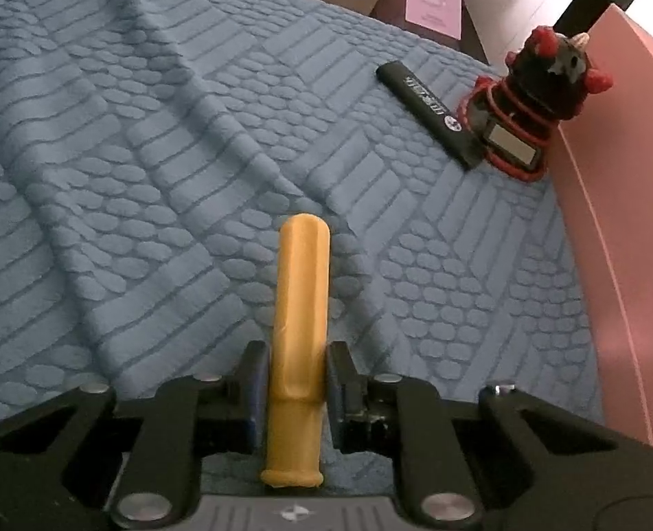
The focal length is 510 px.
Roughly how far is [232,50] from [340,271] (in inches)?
5.70

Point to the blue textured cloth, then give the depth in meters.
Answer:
[24,188], 0.178 meters

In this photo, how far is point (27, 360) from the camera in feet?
0.503

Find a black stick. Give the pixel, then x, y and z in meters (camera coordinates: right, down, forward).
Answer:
(426, 112), at (0.061, -0.091, 0.296)

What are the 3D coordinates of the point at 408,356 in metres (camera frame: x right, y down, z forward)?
(0.035, 0.039, 0.216)

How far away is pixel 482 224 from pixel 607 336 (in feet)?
0.324

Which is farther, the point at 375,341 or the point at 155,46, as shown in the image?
the point at 155,46

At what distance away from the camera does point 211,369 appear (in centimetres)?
18.1

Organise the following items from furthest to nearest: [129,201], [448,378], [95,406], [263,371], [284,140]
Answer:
[284,140] > [448,378] > [129,201] > [263,371] > [95,406]

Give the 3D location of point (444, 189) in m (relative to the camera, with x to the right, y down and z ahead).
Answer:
(0.066, -0.042, 0.280)

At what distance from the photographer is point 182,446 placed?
76 mm

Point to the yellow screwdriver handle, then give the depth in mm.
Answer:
[299, 311], 164 mm

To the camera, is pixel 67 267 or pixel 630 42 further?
pixel 630 42

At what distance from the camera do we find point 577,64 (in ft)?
0.873

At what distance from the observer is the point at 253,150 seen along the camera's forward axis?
9.08 inches

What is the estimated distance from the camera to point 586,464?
0.067 m

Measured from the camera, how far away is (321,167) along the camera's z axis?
245mm

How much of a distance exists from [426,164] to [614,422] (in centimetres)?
18.1

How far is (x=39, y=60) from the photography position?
0.211m

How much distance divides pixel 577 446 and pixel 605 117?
11.30 inches
